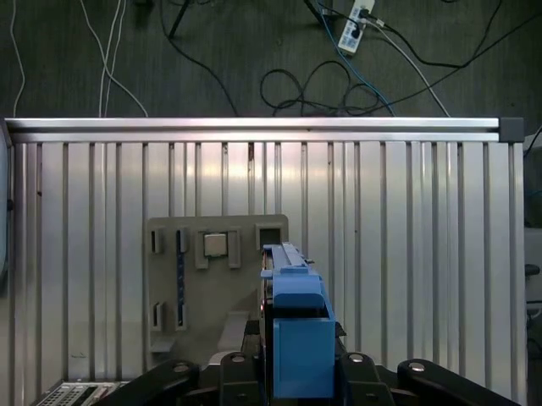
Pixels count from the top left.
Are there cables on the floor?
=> Yes, several cables lie on the floor beyond the table.
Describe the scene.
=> A ribbed metal table is seen from above, with a grey board holding a few small parts on it. Blue and black gripper parts reach in from the bottom edge. Beyond the table, cables and a white power strip lie on a dark floor.
Tell me the distance from the viewpoint to the point @ x=216, y=255. Tell me briefly.
=> Roughly 48.8 centimeters.
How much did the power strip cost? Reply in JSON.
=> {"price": null, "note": "can't tell from the photo"}
